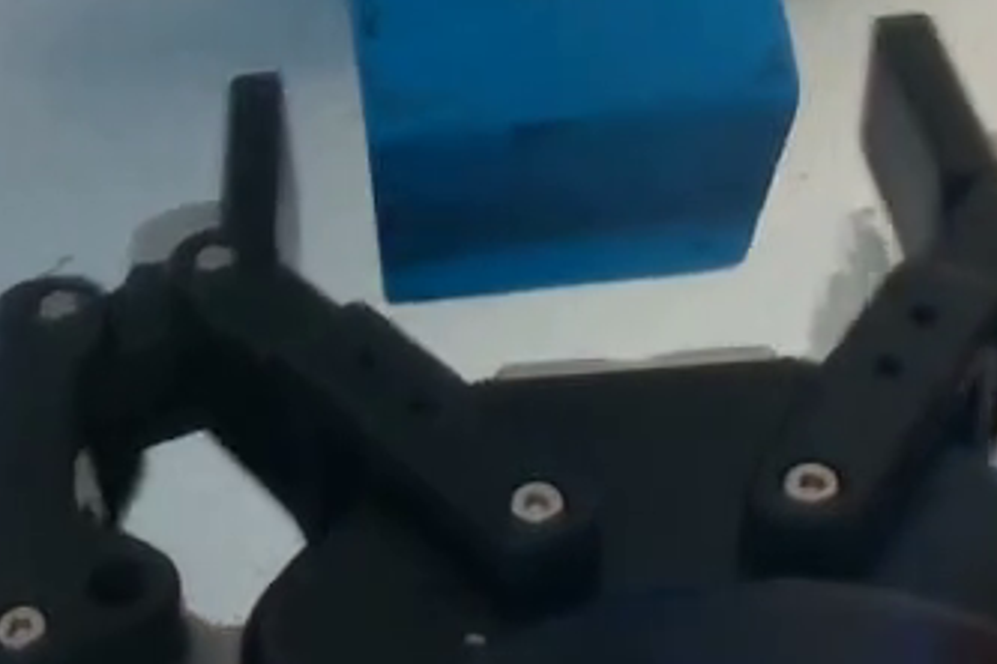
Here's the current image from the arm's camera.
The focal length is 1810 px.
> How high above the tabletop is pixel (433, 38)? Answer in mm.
37
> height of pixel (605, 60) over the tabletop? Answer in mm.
42
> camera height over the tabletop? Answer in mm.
152
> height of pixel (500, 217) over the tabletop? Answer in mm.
50
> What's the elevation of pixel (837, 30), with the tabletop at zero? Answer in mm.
0
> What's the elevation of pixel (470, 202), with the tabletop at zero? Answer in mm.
50
